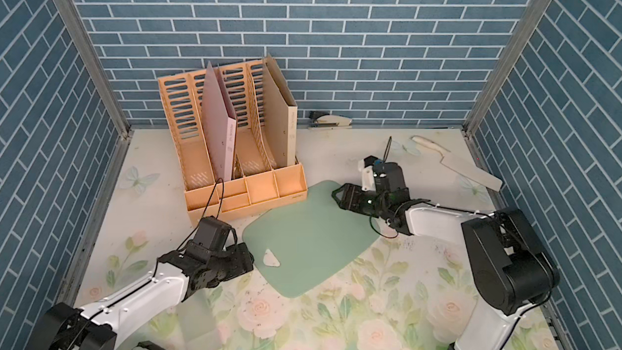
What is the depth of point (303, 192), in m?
1.015
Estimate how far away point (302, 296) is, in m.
0.876
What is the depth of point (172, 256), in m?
0.651
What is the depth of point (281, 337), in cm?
81.5
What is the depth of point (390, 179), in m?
0.778
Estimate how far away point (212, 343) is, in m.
0.799
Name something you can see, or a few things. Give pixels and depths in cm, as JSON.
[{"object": "black white stapler", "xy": [335, 122], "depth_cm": 124.8}, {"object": "beige folder", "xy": [280, 130], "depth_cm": 94.6}, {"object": "pink folder", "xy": [218, 113], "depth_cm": 89.3}]
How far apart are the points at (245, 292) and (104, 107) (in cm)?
74.0
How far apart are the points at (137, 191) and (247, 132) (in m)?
0.385
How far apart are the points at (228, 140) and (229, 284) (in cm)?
35.2
